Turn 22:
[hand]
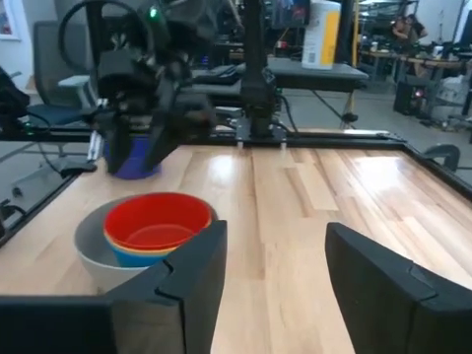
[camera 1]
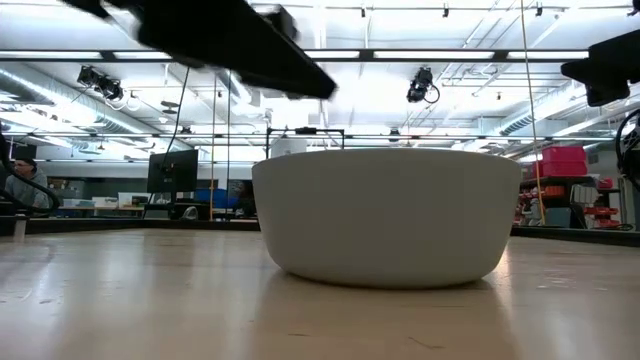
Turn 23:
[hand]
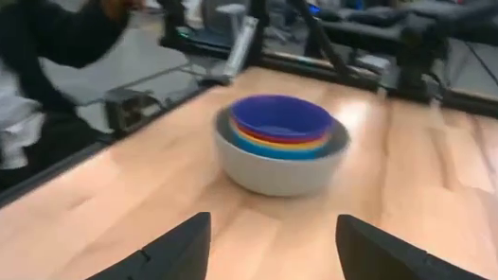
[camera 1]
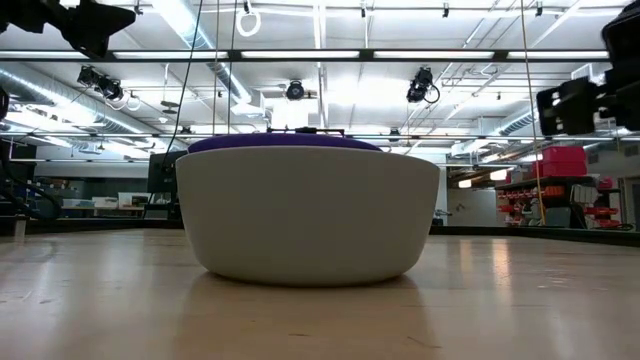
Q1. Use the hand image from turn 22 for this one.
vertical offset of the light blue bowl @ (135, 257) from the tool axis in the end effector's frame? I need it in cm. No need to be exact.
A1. A correction of 13cm down.

